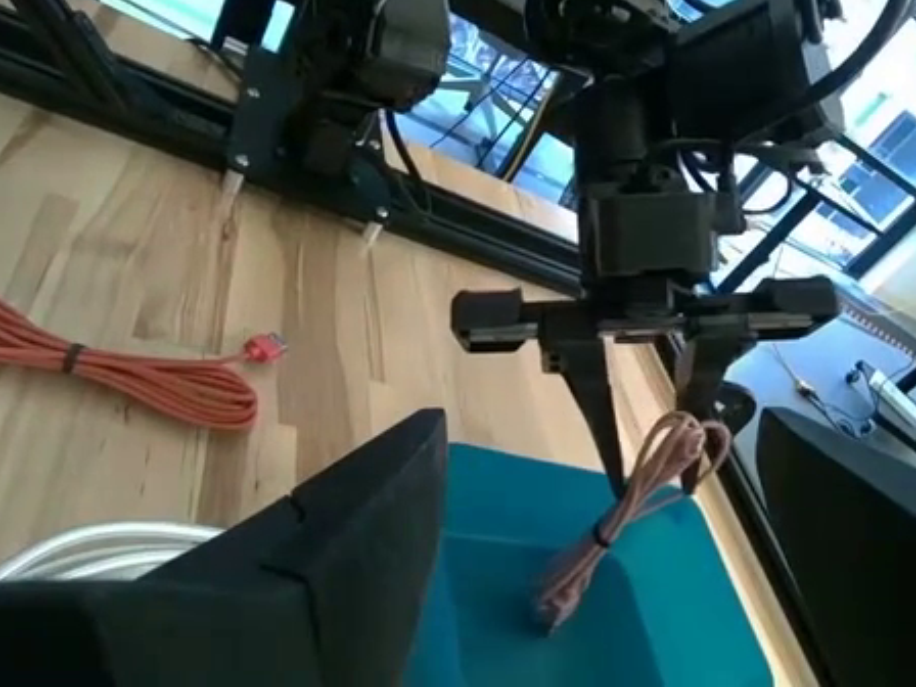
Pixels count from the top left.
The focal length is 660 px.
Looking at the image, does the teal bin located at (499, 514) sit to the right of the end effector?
No
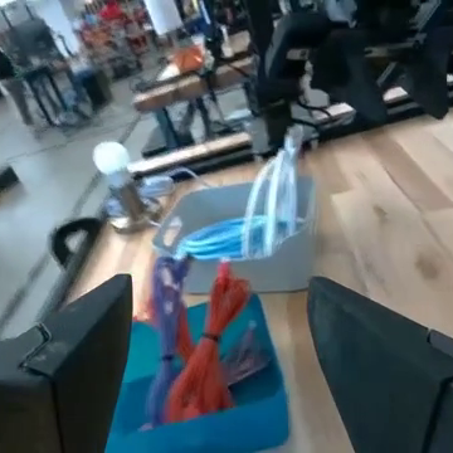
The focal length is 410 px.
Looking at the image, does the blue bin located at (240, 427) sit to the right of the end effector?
Yes
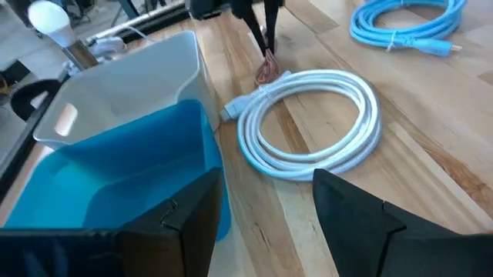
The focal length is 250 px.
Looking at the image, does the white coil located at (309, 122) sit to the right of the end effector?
Yes
